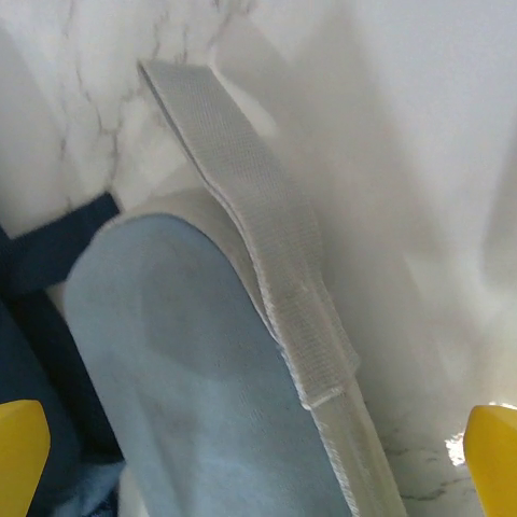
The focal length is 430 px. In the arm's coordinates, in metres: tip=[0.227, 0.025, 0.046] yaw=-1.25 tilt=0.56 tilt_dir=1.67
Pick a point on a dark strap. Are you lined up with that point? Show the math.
Dark strap: pixel (32, 263)
Spot straight below the gripper: (322, 354)
Gap right in the image ≈ -0.122 m
Gap up in the image ≈ 0.011 m
Image right, in the arm's axes = (cos(yaw), sin(yaw)) = (cos(-1.25), sin(-1.25)) = (0.315, -0.949)
Image up, in the arm's axes = (-sin(yaw), cos(yaw)) = (0.949, 0.315)
Move = gap right * image right + gap up * image up = -0.122 * (0.315, -0.949) + 0.011 * (0.949, 0.315) = (-0.028, 0.119) m
Goal = tip + move = (0.227, 0.025) + (-0.028, 0.119) = (0.199, 0.144) m
Length of the move = sqrt((-0.028)^2 + 0.119^2) = 0.122 m
Lined up (within 0.02 m)? 0.122 >= 0.02, so no
